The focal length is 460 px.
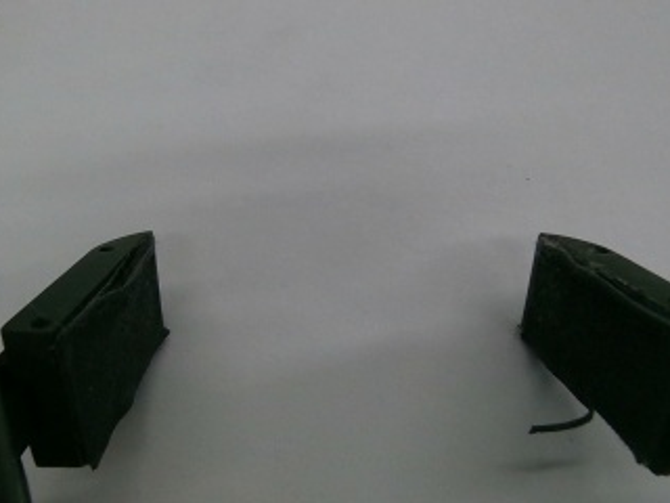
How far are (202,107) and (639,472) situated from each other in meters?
0.130

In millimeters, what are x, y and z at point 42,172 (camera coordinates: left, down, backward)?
(76, -20, -111)

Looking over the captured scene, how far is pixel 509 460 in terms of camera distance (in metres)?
0.084

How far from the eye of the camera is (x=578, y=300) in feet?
0.255

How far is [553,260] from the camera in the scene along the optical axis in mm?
82

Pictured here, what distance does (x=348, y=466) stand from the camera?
0.082 meters

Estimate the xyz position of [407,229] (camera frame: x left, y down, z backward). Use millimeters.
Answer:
(-17, -5, -114)

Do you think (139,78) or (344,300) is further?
(139,78)

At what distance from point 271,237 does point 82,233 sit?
4.3 centimetres

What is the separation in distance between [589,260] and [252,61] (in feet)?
0.356

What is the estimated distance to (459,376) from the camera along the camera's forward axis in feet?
0.297

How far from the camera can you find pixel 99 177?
109 millimetres

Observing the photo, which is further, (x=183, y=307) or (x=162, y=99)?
(x=162, y=99)

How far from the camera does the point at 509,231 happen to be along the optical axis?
10.7cm

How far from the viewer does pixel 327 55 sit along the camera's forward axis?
0.463 ft

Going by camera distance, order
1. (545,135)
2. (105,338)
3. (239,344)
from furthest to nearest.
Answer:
(545,135) → (239,344) → (105,338)

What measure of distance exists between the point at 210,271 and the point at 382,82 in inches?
3.12

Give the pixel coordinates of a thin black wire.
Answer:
(560,426)
